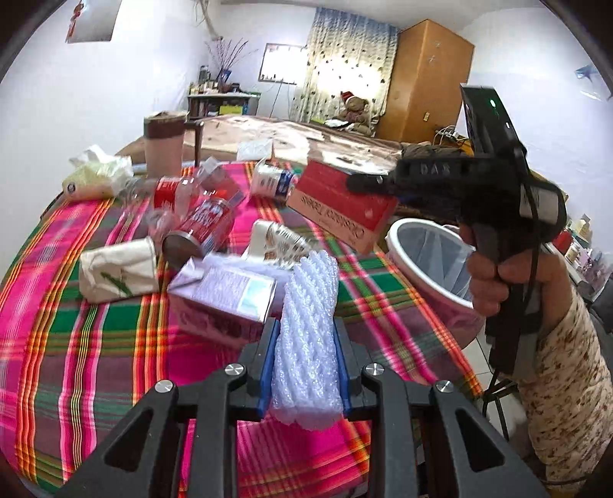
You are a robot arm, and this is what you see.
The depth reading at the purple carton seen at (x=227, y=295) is 147 millimeters.
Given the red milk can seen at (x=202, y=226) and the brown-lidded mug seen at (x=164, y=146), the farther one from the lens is the brown-lidded mug.
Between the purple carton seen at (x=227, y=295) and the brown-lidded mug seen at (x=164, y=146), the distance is 347 millimeters.
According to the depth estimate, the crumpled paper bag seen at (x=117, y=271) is 170 millimeters from the camera.
